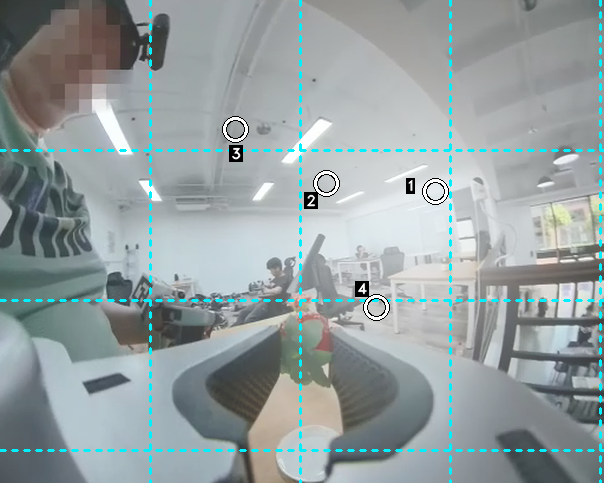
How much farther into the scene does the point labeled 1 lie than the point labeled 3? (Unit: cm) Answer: 132 centimeters.
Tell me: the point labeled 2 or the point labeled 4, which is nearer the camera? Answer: The point labeled 4.
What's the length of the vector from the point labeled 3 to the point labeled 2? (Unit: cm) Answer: 422 centimeters.
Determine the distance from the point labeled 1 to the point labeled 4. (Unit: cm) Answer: 381 centimeters.
